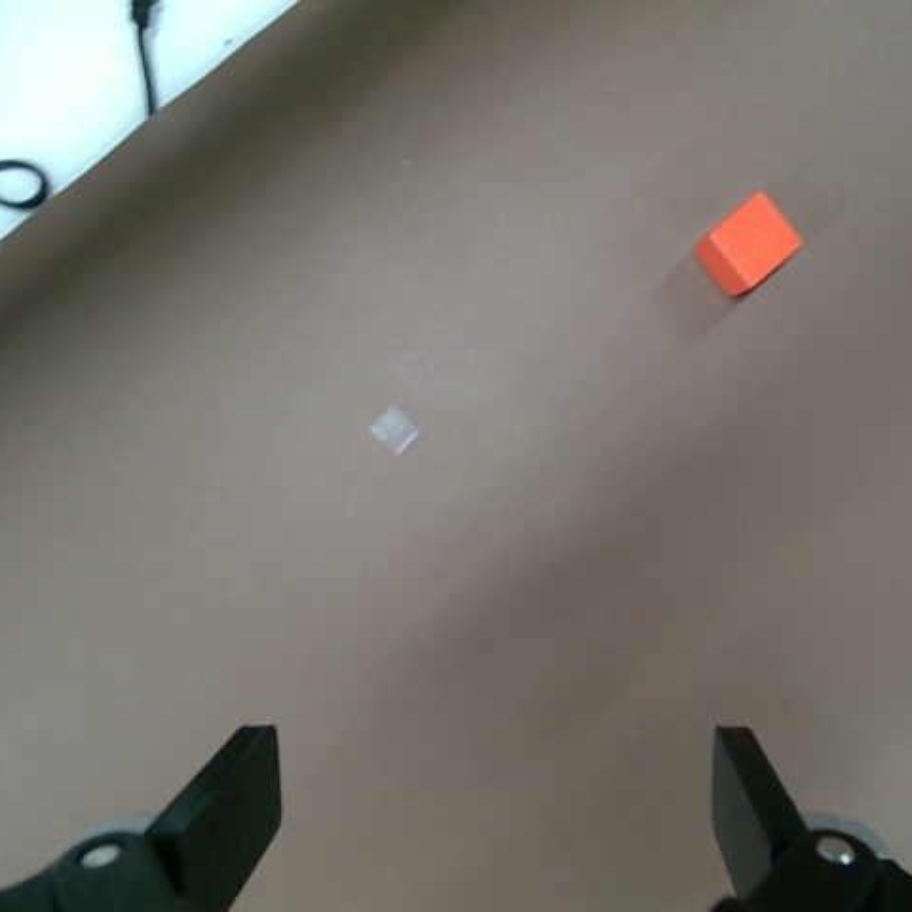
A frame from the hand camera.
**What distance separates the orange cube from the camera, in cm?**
51.7

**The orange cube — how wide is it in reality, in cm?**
6.5

